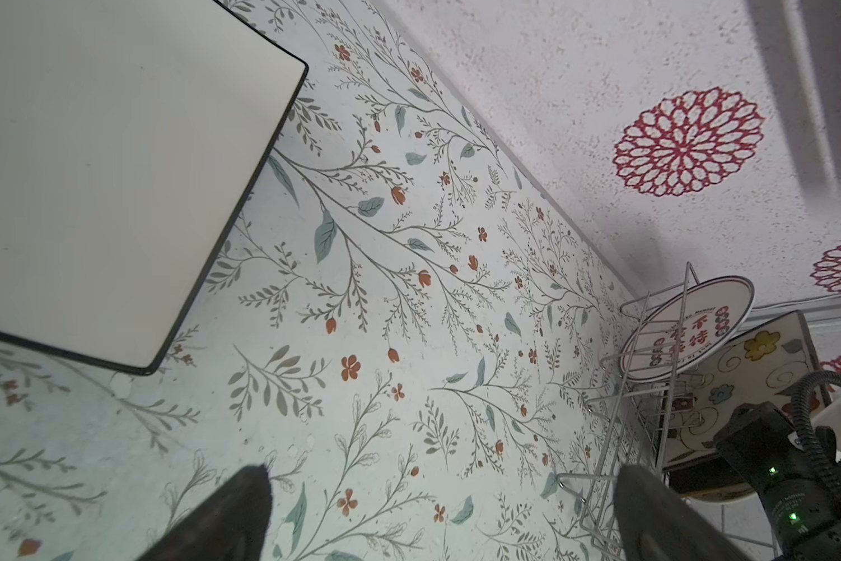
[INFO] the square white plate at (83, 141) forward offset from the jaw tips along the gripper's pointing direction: 14 centimetres
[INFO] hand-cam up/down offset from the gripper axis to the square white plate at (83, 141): up by 6 centimetres
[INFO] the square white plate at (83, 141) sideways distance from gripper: left by 18 centimetres
